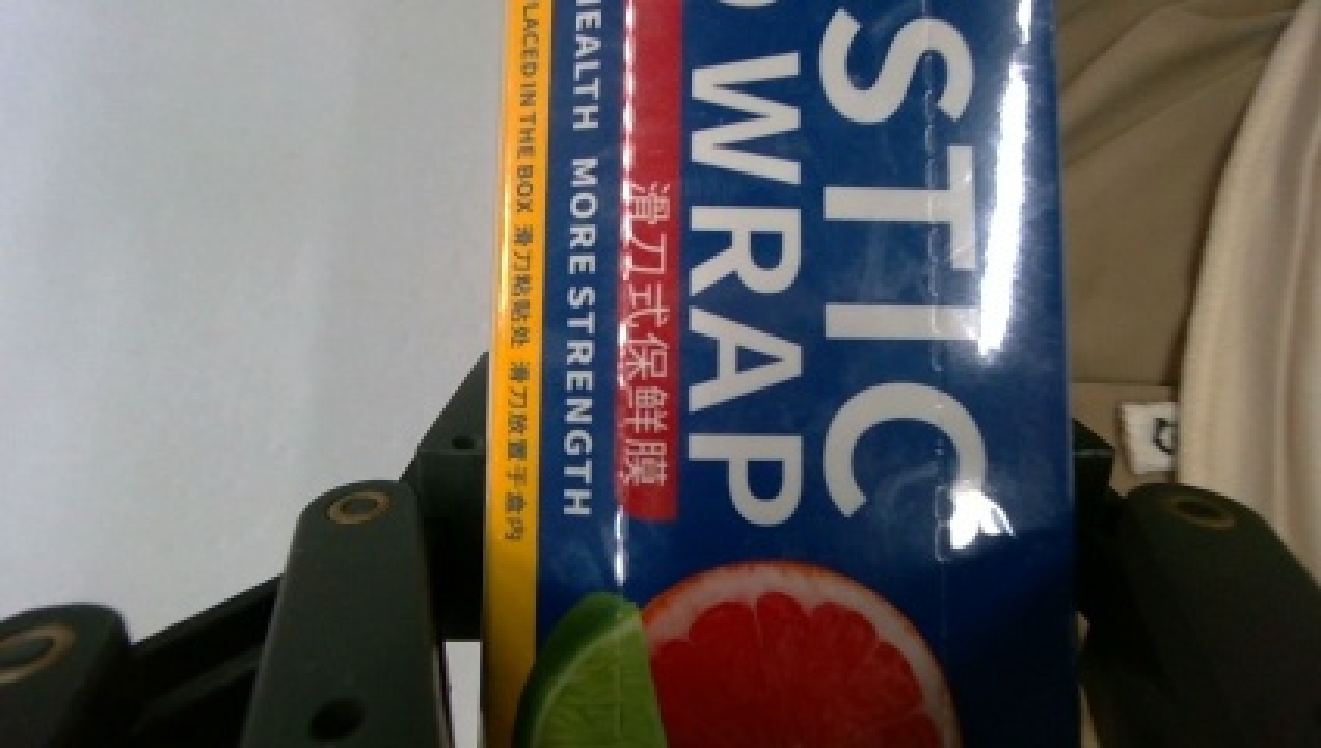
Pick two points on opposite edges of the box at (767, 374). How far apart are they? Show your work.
Physical size ≈ 5.7 cm
Endpoints: (493, 374), (1063, 374)
Size in pixels = 1063 - 493 = 570 px
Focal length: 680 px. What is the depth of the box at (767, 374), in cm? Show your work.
Depth = focal length * physical size / size in pixels = 680 * 5.7 / 570 = 6.8 cm
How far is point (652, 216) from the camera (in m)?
0.068
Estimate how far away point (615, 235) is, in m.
0.068
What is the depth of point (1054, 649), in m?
0.064
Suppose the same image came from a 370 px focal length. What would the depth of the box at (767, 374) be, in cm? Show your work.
Depth = focal length * physical size / size in pixels = 370 * 5.7 / 570 = 3.7 cm
